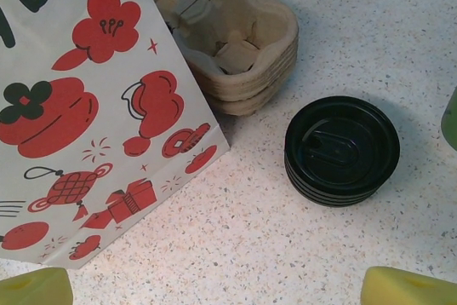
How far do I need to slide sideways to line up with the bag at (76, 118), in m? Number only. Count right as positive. -0.085
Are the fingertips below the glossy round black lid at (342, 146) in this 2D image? yes
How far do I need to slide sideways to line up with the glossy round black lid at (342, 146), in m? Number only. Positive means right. +0.112
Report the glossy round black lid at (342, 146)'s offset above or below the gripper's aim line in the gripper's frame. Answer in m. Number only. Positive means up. -0.044
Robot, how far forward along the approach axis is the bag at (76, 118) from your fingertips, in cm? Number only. 12.7
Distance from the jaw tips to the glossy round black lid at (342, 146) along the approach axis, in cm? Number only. 19.7
